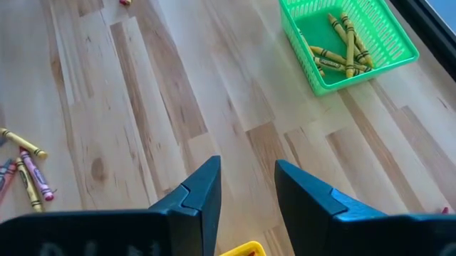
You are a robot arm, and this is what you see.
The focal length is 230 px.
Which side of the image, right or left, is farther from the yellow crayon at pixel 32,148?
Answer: Right.
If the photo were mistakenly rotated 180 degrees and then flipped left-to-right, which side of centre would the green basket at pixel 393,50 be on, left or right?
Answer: Right.
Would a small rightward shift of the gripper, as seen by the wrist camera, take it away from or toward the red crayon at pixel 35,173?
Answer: Away from.
